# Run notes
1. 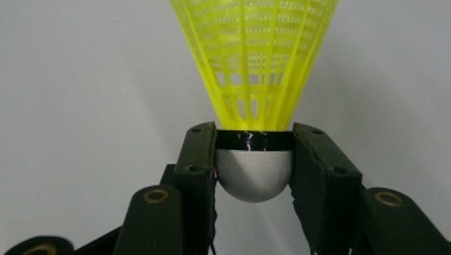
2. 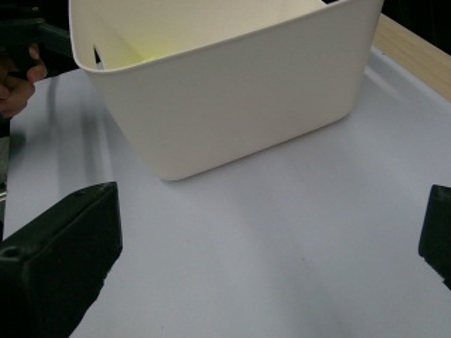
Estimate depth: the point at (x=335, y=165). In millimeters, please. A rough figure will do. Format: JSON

{"estimate_mm": 313}

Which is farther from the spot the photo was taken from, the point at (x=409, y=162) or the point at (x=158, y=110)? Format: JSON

{"estimate": "point at (x=409, y=162)"}

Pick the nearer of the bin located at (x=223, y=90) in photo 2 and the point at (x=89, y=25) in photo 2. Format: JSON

{"estimate": "bin located at (x=223, y=90) in photo 2"}

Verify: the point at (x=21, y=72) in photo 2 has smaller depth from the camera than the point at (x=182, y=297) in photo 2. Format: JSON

{"estimate": false}

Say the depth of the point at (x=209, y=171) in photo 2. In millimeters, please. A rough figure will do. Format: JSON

{"estimate_mm": 332}

